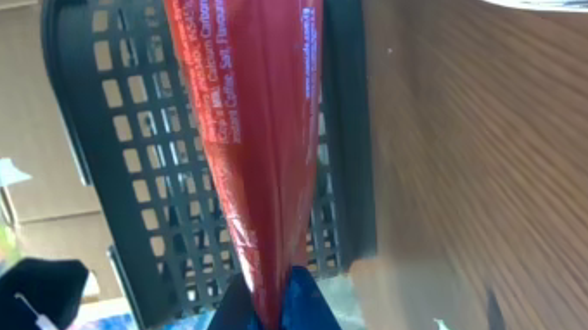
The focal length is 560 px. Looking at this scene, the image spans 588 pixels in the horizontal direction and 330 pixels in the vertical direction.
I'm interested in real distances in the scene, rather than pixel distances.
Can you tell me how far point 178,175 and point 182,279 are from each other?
0.130 m

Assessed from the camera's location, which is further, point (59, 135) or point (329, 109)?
point (59, 135)

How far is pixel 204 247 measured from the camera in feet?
1.946

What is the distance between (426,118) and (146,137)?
27.6 centimetres

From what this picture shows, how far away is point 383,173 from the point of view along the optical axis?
1.800ft

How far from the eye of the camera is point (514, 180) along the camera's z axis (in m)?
0.240

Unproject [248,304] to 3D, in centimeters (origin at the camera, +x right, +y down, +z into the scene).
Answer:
(-0.7, 1.9, 8.1)

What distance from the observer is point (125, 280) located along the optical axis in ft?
1.915

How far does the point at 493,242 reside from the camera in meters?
0.277

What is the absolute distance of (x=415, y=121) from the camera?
38.9 cm

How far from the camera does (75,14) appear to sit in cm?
46.8

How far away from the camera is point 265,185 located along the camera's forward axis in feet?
0.245

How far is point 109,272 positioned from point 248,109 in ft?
3.559

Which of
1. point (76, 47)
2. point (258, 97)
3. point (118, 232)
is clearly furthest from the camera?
point (118, 232)

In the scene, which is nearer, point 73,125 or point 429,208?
point 429,208

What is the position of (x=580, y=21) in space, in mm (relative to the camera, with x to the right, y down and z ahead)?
(85, -43, 168)

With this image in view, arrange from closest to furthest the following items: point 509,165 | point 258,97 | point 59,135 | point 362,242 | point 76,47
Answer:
point 258,97 → point 509,165 → point 76,47 → point 362,242 → point 59,135

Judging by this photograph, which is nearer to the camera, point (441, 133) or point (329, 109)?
point (441, 133)

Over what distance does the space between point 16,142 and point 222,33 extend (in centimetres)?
99.3

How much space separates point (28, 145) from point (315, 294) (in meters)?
0.979

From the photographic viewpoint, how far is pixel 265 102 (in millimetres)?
70

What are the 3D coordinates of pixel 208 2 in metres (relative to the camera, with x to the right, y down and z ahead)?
(-0.010, -0.019, 0.065)

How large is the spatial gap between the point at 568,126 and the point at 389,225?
1.224 feet
